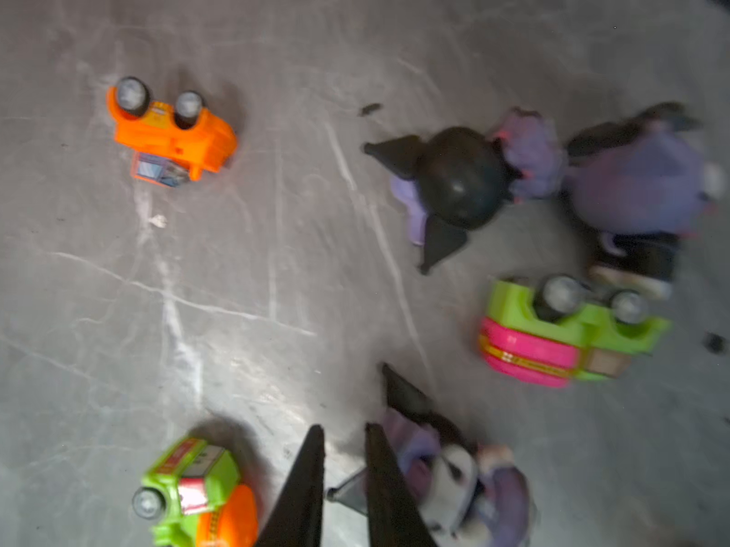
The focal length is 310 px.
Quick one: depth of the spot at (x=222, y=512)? 11.6 centimetres
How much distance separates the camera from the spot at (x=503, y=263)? 13.6 centimetres
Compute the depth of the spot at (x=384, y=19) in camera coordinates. 13.9 centimetres
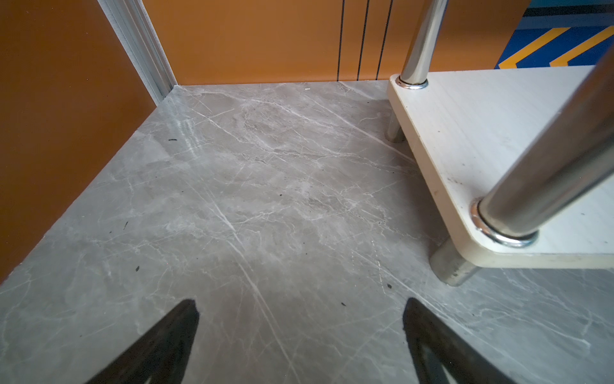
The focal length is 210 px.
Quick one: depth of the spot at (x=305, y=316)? 15.3 centimetres
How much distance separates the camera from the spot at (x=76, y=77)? 27.7 centimetres
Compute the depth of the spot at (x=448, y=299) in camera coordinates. 15.4 centimetres
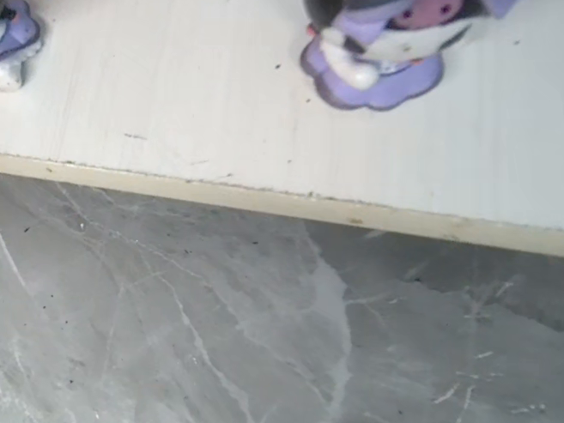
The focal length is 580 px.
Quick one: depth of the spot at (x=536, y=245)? 16.4 centimetres
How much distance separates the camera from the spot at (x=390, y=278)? 21.7 centimetres
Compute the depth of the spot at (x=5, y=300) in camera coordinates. 20.2 centimetres
